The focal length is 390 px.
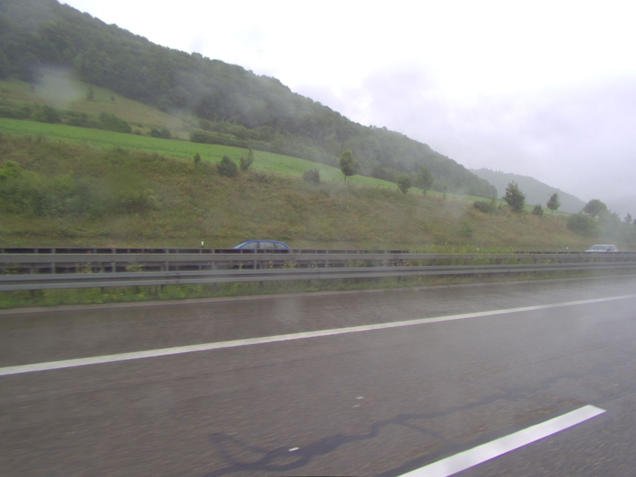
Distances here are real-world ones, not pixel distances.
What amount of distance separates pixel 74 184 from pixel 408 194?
4450 cm

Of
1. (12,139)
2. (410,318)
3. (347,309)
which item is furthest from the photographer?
(12,139)

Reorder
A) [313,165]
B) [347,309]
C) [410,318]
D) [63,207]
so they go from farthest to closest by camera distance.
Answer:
[313,165] → [63,207] → [347,309] → [410,318]

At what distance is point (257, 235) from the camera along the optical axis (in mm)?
34935

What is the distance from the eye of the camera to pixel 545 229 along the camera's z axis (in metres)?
67.1

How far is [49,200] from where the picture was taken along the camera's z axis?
29791 mm

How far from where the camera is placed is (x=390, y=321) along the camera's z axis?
288 inches

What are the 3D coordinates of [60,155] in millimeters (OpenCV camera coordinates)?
(-25121, -7828, 38528)

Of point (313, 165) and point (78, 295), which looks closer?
point (78, 295)

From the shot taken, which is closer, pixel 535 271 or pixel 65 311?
pixel 65 311

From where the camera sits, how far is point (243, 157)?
49954 mm

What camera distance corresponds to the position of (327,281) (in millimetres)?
12404

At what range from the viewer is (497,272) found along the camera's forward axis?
1618cm

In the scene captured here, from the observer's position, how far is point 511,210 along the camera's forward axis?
71.8 m

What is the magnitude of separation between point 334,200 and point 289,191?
5649 mm

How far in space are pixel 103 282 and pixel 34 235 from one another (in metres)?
22.8

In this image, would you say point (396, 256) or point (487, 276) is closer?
point (396, 256)

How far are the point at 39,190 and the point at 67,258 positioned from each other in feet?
84.9

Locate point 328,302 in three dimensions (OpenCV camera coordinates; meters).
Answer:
(0.34, 1.89, 12.04)

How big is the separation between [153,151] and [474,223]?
146 ft

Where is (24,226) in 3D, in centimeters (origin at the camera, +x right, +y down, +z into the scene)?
(-1989, -79, 2677)

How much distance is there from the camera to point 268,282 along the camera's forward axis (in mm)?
11481

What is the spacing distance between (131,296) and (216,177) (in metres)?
36.1
